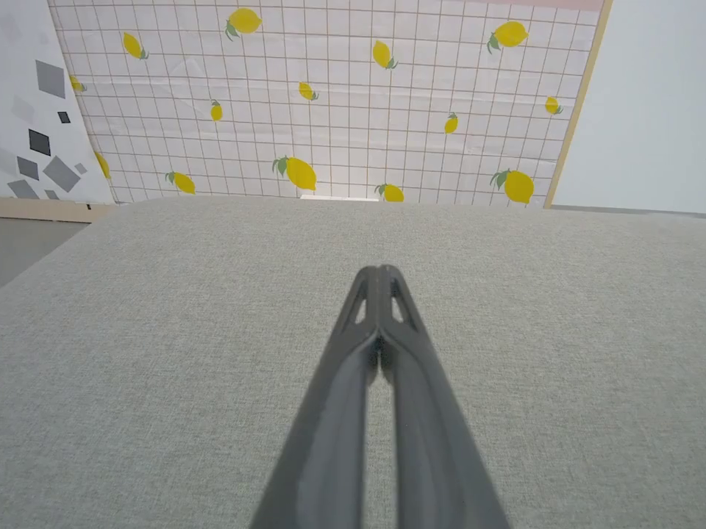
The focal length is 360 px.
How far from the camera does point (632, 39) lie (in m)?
0.867

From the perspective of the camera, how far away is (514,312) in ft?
0.920

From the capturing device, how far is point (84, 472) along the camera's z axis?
19.5cm

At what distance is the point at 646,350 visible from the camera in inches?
9.83

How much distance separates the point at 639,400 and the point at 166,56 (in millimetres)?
1055

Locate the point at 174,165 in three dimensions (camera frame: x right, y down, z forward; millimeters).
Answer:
(-499, -278, 1001)

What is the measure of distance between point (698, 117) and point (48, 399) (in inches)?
58.85

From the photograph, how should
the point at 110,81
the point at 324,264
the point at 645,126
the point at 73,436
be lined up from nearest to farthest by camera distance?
the point at 73,436 < the point at 324,264 < the point at 110,81 < the point at 645,126

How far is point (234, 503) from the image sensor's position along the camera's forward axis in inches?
7.21

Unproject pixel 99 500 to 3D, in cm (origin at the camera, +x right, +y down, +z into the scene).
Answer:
(-13.0, 12.1, 18.4)

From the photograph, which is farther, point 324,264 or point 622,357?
point 324,264

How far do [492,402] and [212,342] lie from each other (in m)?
0.194

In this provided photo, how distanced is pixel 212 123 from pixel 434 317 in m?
0.873

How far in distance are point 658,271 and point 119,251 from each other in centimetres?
54.0

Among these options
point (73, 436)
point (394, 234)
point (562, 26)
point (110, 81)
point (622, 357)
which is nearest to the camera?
point (73, 436)

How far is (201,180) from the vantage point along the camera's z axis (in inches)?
40.17

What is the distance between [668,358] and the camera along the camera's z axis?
0.796ft

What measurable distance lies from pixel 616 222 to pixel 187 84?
3.100 feet

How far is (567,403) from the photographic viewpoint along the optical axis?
21.8cm

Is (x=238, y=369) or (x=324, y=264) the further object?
(x=324, y=264)

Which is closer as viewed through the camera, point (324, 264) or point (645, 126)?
point (324, 264)

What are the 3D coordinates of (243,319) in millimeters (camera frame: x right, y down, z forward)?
(-85, 42, 281)

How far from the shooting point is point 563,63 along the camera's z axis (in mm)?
767
